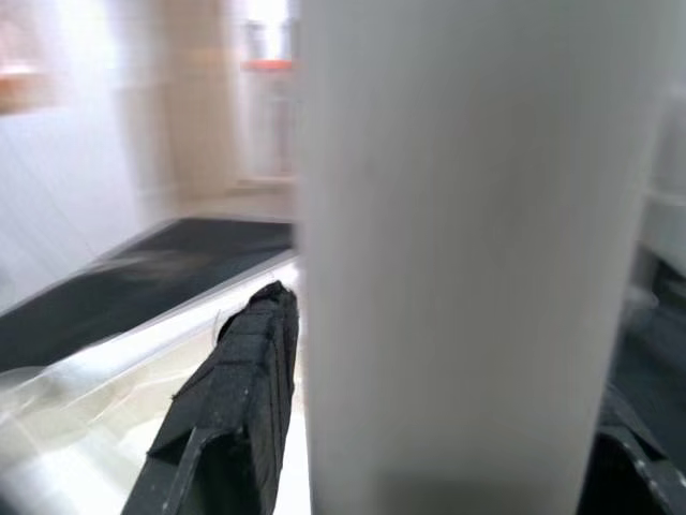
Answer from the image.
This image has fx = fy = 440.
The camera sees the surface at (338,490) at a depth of 62 millimeters.
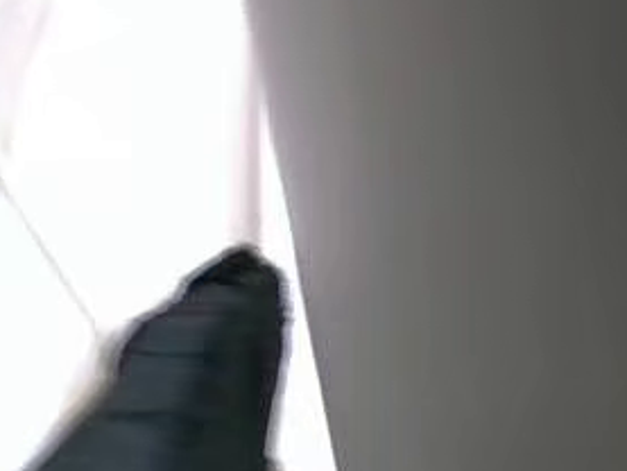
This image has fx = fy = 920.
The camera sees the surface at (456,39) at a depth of 48 millimeters.
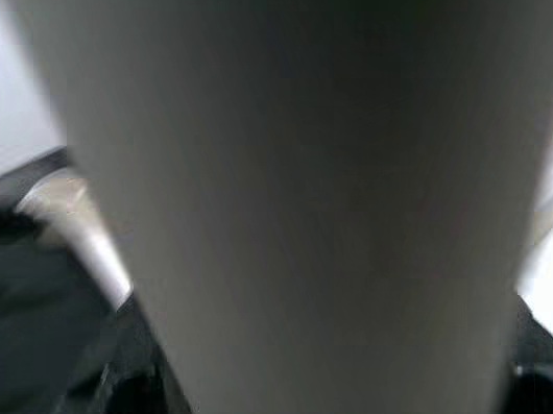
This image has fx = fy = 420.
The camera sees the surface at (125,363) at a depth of 65 millimeters.
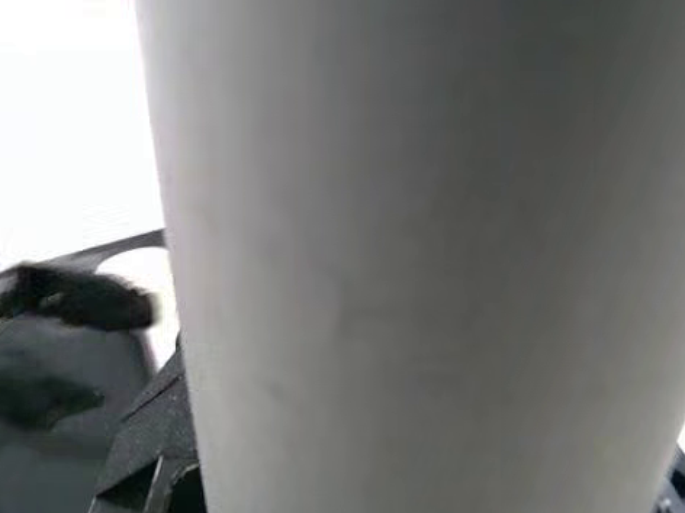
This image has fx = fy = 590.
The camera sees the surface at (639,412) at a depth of 54 millimeters.
